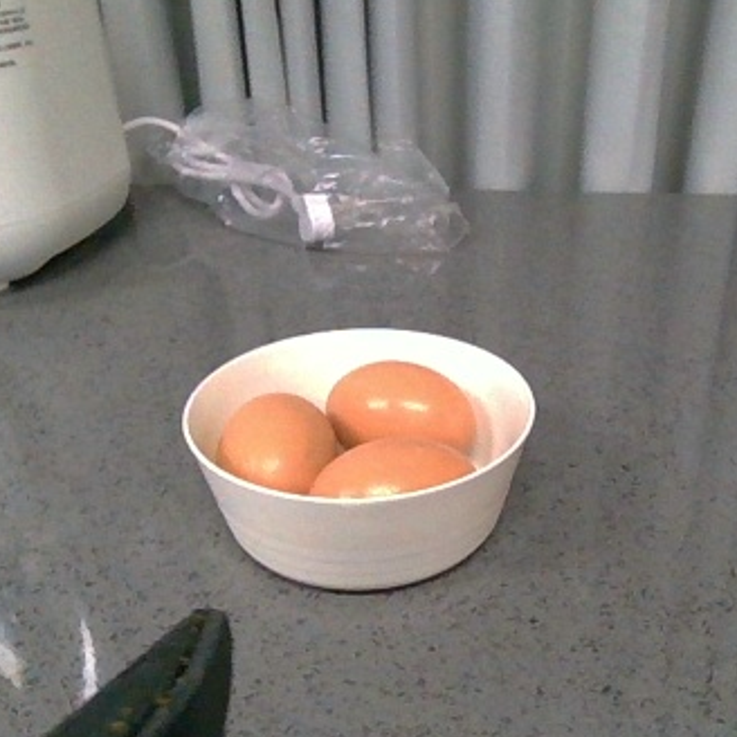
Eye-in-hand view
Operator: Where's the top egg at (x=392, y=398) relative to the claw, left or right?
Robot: left
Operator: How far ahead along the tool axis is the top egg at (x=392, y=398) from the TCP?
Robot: approximately 212 mm
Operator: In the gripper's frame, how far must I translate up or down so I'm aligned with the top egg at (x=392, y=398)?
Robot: down: 81 mm
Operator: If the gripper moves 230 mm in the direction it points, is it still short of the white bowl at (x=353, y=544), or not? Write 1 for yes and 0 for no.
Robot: 0
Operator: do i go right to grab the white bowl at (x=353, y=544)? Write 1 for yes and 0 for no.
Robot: 0
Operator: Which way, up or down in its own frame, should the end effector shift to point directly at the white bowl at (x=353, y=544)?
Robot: down
